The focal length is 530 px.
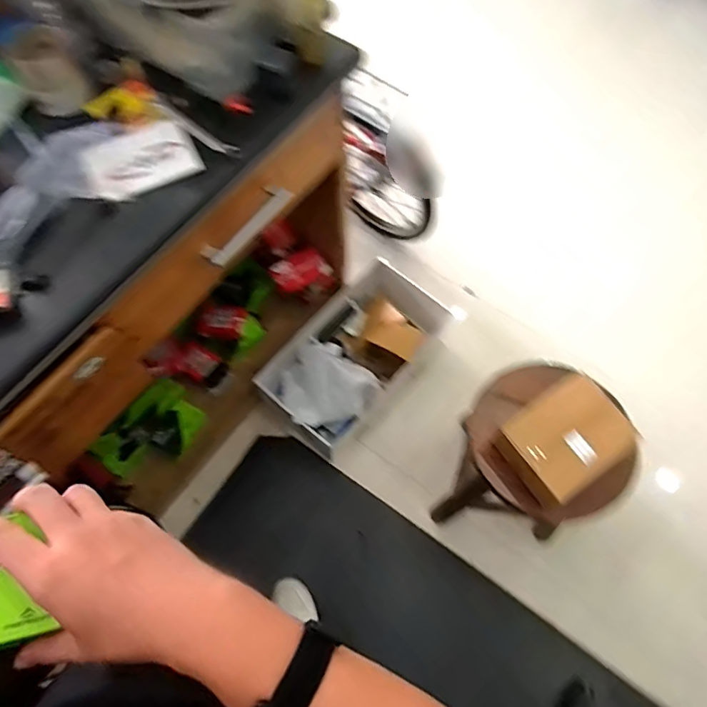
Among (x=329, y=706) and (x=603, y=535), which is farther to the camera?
(x=603, y=535)

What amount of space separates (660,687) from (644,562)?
0.969 feet

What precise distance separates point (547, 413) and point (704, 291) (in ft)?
3.767

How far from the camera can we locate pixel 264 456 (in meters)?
1.546

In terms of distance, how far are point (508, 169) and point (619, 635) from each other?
1.488 meters

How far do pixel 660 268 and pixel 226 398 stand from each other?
152.4 centimetres

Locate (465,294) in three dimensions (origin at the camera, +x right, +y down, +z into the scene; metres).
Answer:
(0.376, -0.198, 1.768)

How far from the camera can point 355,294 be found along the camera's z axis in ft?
5.081

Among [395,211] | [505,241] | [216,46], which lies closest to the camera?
[216,46]

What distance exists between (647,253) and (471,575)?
4.164ft

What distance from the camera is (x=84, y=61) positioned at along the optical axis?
2.609 ft

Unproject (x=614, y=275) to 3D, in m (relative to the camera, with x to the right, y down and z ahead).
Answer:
(0.881, -0.264, 1.772)

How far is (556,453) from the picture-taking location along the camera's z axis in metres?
1.007

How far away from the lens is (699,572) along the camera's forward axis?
4.388ft

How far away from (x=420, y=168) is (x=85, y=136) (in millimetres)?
927

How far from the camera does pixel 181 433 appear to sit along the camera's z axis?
135.1 cm

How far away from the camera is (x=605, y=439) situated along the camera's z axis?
0.982 m

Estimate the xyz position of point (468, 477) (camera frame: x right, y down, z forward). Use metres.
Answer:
(0.271, 0.293, 1.243)

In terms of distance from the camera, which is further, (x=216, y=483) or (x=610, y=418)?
(x=216, y=483)

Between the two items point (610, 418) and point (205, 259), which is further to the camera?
point (610, 418)

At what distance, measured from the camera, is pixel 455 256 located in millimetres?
1794

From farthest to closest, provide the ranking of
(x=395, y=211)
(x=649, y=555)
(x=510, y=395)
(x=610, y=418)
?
(x=395, y=211) → (x=649, y=555) → (x=510, y=395) → (x=610, y=418)

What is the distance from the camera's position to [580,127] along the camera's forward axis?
7.773ft
